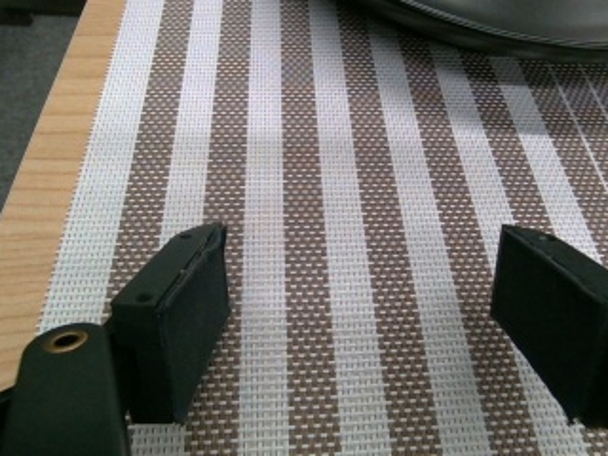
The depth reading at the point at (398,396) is 0.09 meters.
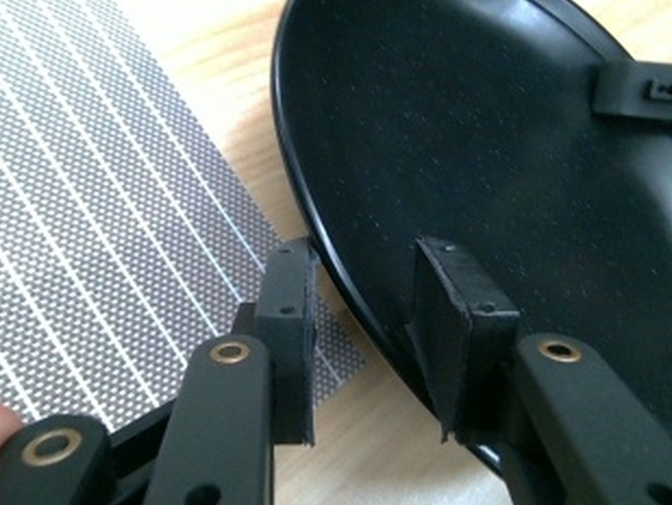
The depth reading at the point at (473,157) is 0.19 meters.
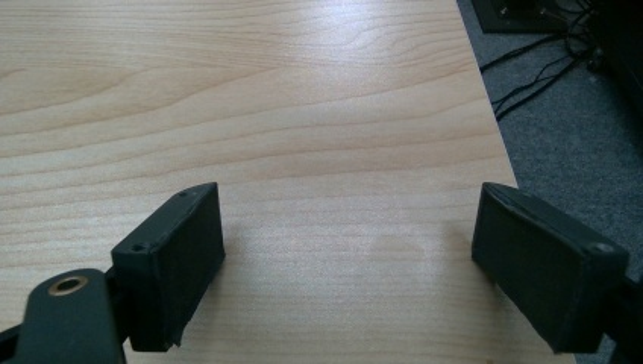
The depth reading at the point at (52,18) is 0.16 meters.
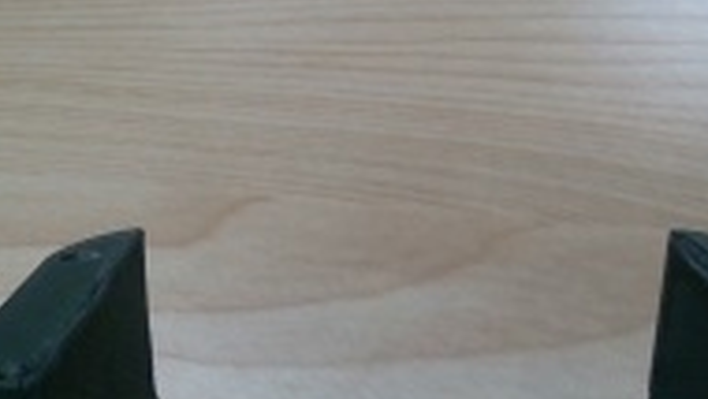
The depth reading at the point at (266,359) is 0.14 meters.
